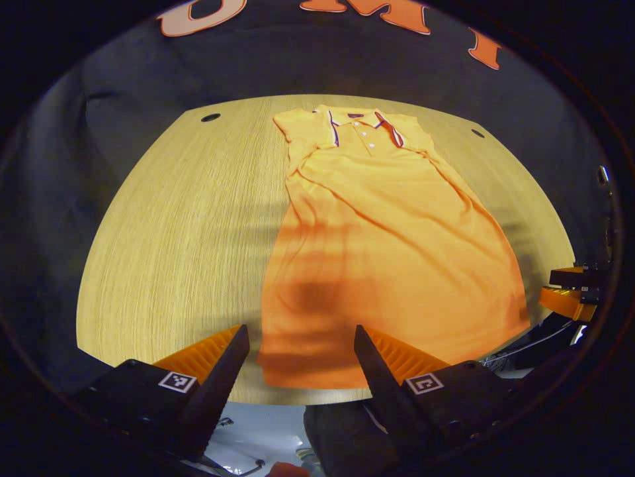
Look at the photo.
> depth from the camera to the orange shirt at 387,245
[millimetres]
232
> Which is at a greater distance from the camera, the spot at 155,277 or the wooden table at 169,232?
wooden table at 169,232
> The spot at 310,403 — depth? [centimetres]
14.7
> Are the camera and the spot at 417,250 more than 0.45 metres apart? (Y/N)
N
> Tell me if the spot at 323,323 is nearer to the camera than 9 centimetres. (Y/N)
N
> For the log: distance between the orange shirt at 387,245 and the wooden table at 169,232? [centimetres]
28.1
